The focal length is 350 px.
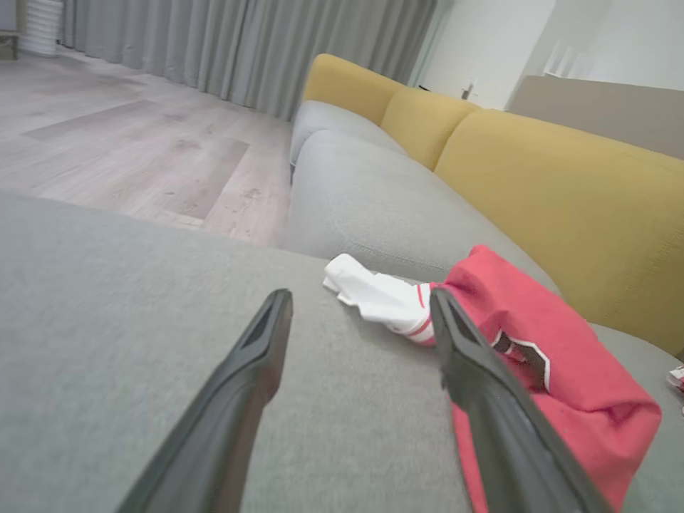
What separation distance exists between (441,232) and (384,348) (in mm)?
478

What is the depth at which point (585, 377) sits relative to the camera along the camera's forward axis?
214 mm

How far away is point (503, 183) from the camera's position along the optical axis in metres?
1.109

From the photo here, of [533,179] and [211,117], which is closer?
[533,179]

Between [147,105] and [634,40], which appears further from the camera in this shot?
[147,105]

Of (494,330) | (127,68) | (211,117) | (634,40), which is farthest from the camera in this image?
(127,68)

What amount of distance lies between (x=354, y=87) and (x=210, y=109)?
3.560 ft

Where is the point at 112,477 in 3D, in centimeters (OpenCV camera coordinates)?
(-10.1, 9.7, 14.9)

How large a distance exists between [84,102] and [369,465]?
89.93 inches

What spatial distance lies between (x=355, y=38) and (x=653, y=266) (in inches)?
128.15

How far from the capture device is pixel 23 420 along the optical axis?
0.514 ft

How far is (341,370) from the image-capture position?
24.4 cm

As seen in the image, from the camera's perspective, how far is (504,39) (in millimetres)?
1906

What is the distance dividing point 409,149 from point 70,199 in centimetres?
153.4

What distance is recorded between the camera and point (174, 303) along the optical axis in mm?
254

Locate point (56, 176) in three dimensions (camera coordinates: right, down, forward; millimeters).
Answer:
(-875, -246, 1096)

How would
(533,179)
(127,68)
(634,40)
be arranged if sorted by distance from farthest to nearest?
(127,68)
(634,40)
(533,179)

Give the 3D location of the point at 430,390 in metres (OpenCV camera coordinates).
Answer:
(0.066, 0.099, 0.250)

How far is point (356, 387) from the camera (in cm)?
23.3

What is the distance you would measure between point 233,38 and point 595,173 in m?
3.196

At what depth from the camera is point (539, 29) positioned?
1.624m

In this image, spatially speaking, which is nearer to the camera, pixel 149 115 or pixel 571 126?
pixel 571 126

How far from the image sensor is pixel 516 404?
0.213ft
